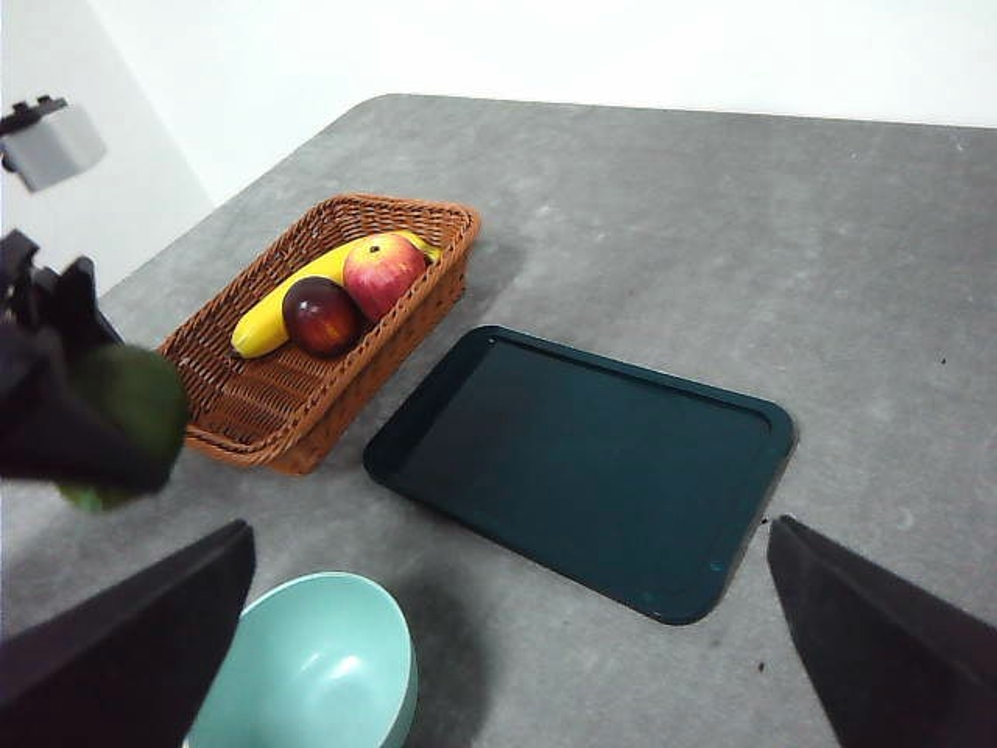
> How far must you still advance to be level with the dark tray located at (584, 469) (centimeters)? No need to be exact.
31 centimeters
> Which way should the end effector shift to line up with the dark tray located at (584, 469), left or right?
right
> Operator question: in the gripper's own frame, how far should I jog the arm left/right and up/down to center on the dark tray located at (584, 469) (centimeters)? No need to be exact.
5 centimeters right; 16 centimeters down
